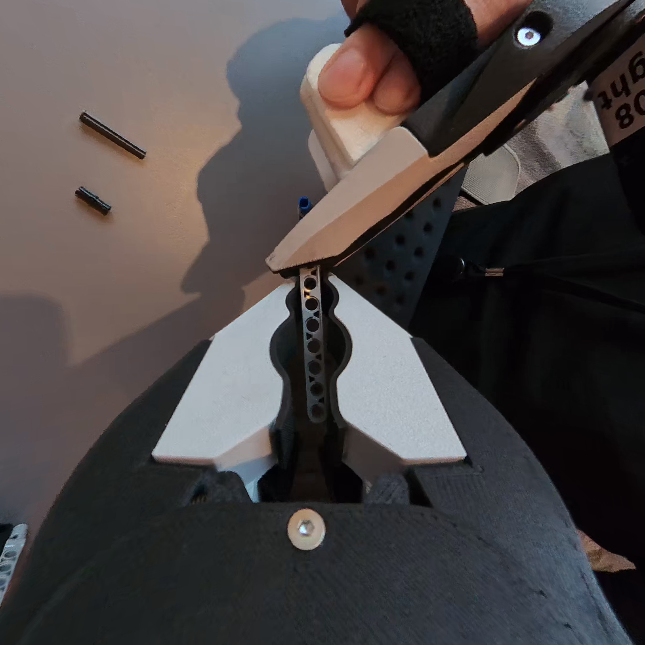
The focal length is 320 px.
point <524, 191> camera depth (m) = 0.33
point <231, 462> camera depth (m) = 0.07
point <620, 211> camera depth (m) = 0.26
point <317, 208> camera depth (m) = 0.11
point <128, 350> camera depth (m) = 0.19
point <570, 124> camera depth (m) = 1.54
